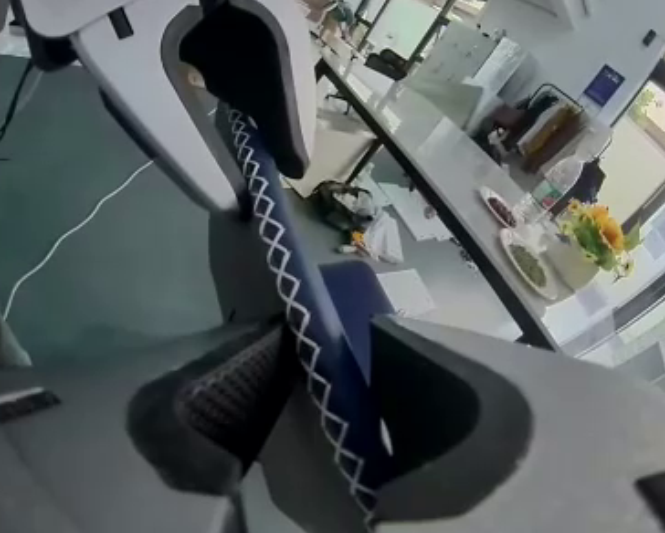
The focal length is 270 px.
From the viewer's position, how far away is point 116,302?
2.497ft

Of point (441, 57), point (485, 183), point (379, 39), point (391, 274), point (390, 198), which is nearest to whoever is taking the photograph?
point (485, 183)

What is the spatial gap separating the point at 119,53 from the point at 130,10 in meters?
0.02

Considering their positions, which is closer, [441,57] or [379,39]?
[441,57]

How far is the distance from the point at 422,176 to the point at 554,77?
369.8 centimetres

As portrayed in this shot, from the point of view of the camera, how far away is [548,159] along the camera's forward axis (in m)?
2.38

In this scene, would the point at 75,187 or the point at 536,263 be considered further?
the point at 75,187

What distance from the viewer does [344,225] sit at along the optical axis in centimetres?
140.8

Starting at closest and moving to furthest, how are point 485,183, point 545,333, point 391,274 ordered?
point 545,333, point 485,183, point 391,274

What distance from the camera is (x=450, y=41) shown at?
2.82m

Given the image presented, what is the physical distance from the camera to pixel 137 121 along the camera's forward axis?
76 mm

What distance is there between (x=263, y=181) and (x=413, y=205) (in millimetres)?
2015

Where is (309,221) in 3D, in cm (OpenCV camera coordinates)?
(-11.4, -22.0, 137.1)

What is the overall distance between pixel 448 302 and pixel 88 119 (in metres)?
2.15

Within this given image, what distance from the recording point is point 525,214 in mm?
589

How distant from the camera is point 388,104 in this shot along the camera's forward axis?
0.70 meters

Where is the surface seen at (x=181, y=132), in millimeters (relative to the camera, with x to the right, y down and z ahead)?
(-57, -47, 86)

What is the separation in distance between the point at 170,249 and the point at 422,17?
217.23 inches

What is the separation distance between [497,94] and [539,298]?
3.50m

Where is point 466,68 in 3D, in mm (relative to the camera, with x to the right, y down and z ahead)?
(1827, -2469, 2782)

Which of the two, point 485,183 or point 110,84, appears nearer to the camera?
point 110,84

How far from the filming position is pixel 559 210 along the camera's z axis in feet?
8.23

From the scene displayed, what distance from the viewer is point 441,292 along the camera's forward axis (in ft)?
5.18
